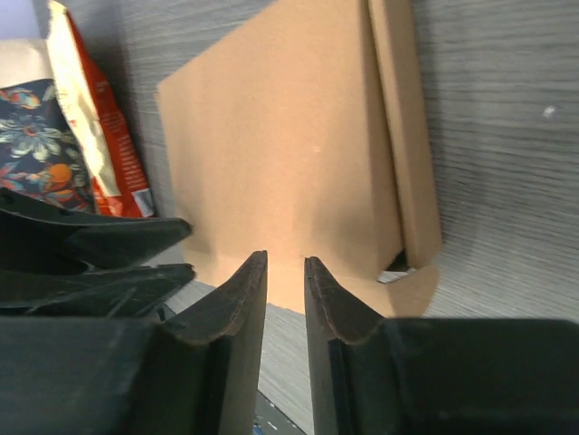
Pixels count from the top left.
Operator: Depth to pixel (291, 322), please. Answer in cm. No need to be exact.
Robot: Roughly 29 cm.
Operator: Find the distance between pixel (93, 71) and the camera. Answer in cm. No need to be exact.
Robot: It's 35 cm away.
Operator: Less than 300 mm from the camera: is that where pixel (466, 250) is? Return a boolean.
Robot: true
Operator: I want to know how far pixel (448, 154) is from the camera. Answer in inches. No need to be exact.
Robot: Around 6 in.
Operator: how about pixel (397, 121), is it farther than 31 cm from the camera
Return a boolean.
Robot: false
